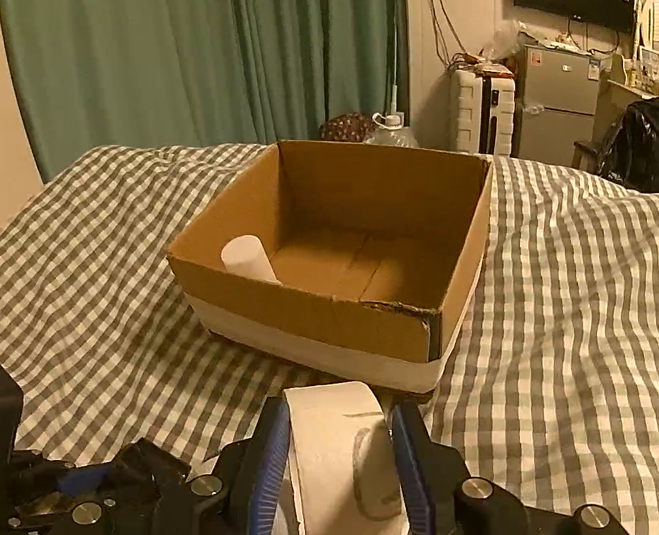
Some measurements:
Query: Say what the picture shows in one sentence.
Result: A two-fingered gripper holds a whitish curved object in front of an open cardboard box on a checkered bedspread in a room.
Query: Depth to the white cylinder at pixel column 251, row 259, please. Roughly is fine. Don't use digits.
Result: Two hundred ninety-three millimetres.
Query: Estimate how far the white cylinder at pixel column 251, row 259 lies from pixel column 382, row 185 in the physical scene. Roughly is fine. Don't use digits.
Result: One hundred sixty-six millimetres.
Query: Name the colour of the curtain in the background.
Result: Green
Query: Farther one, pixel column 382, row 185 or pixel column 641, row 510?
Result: Pixel column 382, row 185.
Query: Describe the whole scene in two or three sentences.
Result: An open cardboard box with a white cylindrical object inside sits on a bed with a checkered cover, while a black gripper in the foreground holds a pale, curved object. Behind the bed are a curtain, a light-coloured suitcase and a small fridge. A black plastic bag is at the right edge.
